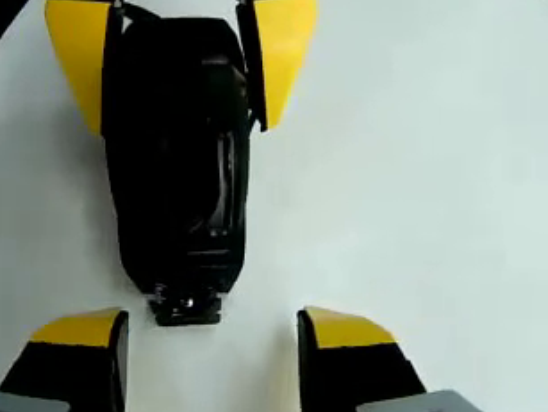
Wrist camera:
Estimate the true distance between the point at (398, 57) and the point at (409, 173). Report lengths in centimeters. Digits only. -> 12.1
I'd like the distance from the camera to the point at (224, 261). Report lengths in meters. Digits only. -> 0.127
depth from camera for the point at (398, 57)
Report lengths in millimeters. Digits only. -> 270
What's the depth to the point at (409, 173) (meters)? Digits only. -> 0.200
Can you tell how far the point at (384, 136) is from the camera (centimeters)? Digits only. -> 21.5
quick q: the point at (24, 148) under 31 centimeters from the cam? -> yes
